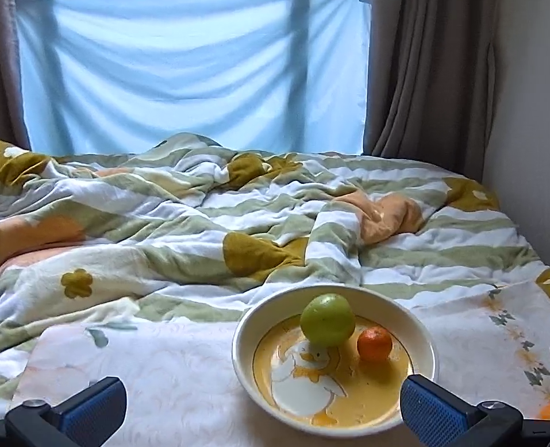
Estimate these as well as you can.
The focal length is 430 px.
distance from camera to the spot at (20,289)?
about 0.72 m

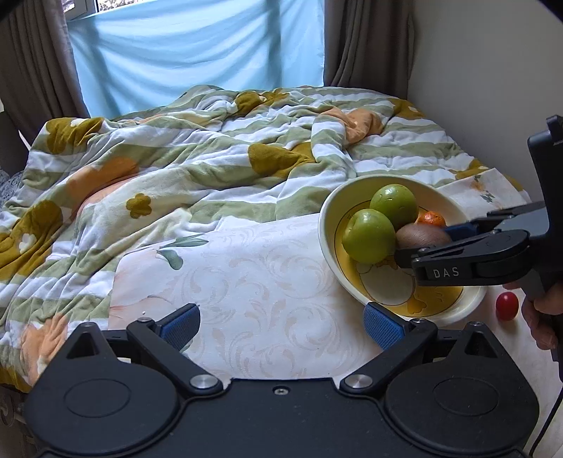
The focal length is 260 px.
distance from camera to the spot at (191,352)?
about 0.21 m

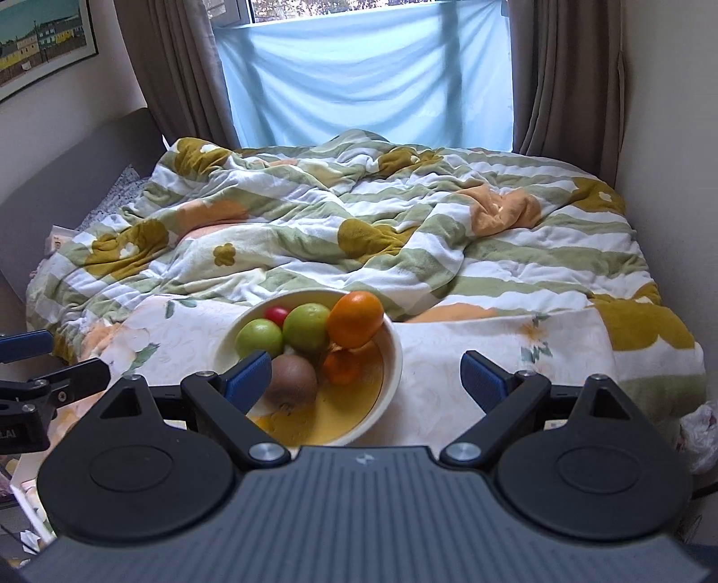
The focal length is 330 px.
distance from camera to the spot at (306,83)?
about 1.31 m

